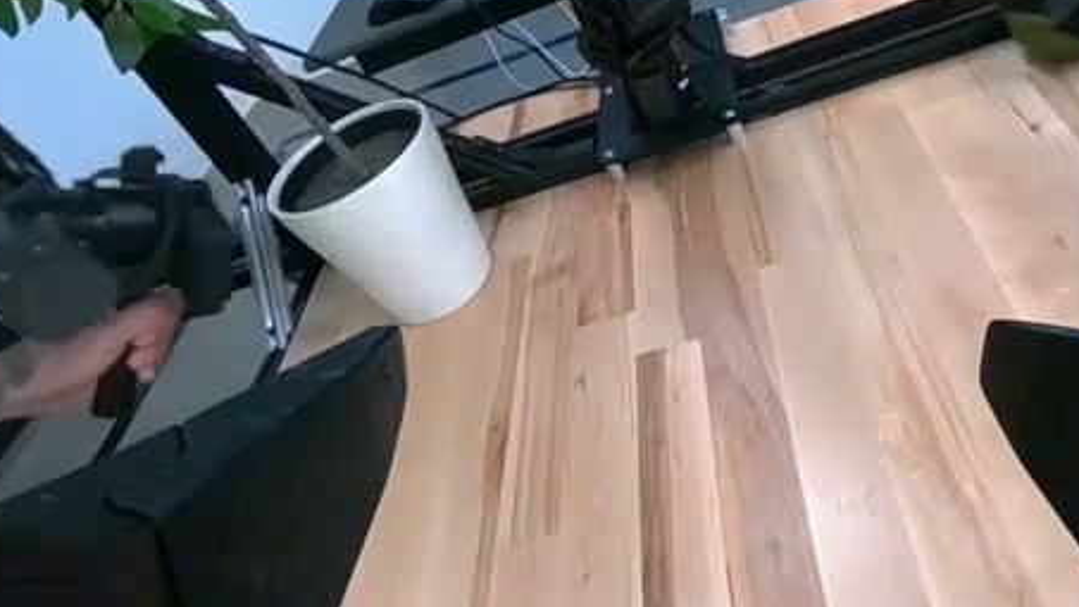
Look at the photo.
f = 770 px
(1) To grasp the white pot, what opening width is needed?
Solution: 11.0cm
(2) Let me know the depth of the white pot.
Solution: 52.9cm
